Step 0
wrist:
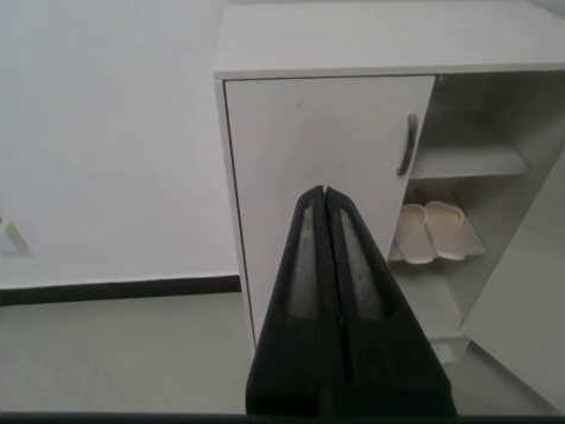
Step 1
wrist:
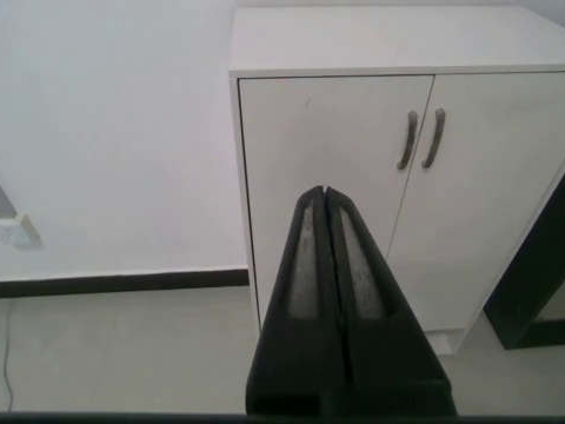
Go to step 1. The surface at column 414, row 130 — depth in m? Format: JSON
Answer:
{"result_m": 0.480}
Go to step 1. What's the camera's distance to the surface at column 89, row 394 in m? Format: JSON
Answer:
{"result_m": 0.893}
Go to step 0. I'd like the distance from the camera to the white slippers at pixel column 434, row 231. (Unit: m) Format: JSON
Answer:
{"result_m": 0.768}
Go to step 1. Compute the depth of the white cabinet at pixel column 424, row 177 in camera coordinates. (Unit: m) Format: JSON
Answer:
{"result_m": 0.545}
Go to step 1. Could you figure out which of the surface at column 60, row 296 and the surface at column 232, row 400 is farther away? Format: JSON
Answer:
{"result": "surface at column 60, row 296"}
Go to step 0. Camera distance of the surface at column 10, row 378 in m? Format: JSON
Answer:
{"result_m": 0.909}
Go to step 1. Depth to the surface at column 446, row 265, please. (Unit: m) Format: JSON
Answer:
{"result_m": 0.693}
